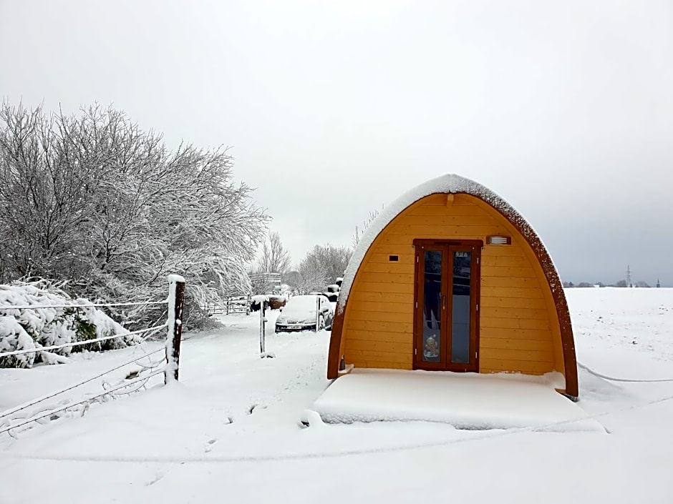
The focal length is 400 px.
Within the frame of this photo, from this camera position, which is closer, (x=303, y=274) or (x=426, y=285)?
(x=426, y=285)

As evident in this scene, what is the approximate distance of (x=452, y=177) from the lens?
546 centimetres

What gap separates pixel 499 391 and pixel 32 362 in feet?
26.1

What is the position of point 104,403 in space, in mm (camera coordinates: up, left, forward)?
(-1728, 2645, 4586)

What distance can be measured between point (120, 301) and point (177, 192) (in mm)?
4359

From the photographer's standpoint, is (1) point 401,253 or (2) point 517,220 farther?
(1) point 401,253

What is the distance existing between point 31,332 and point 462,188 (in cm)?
832

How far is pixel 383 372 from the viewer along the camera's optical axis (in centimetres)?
619

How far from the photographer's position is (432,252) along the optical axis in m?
6.36

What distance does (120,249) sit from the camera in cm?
1313

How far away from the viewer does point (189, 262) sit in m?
13.8

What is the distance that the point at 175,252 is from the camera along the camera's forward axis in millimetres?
14602

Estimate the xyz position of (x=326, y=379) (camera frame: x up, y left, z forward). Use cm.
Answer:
(-198, 15, 624)

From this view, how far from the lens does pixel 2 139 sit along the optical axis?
40.9 ft

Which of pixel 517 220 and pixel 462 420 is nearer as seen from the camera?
pixel 462 420

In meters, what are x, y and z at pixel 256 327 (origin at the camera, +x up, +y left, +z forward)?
(-3.18, 3.35, 16.89)

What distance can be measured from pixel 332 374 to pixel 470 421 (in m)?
2.12

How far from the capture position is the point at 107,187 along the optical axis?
13.2 metres

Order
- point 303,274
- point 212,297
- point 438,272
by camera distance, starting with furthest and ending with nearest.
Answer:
point 303,274, point 212,297, point 438,272

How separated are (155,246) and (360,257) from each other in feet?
33.9

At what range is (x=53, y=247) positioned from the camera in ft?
40.6

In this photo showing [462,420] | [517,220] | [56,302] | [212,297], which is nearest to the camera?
[462,420]

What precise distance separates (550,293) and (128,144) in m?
14.8
